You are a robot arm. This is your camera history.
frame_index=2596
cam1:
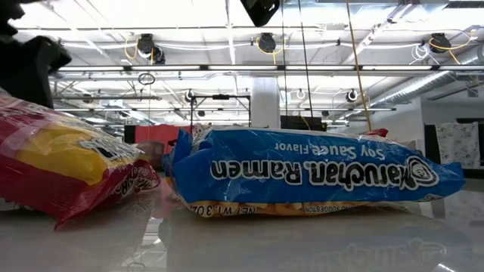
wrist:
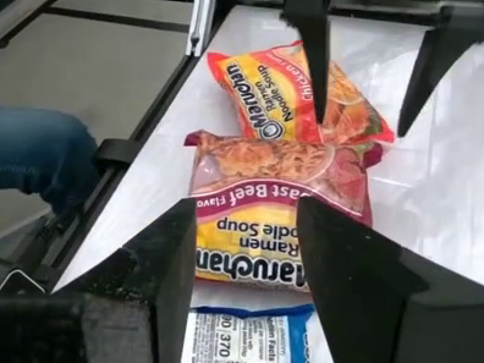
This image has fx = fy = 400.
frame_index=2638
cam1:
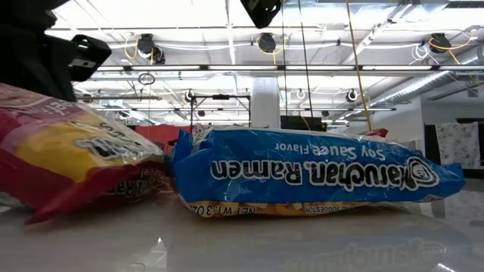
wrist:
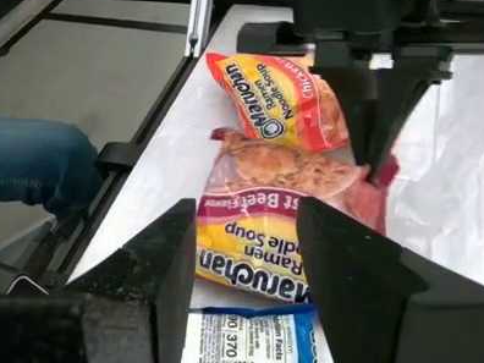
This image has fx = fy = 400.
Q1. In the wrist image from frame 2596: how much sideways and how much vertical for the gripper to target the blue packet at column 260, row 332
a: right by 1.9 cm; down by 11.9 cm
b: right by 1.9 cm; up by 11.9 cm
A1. a

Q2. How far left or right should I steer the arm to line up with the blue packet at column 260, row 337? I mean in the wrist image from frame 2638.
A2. Right by 1.9 cm

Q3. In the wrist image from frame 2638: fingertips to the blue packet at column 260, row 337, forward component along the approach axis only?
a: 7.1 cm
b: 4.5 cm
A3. a

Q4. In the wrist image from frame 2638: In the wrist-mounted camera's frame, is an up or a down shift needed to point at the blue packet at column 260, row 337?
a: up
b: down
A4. b

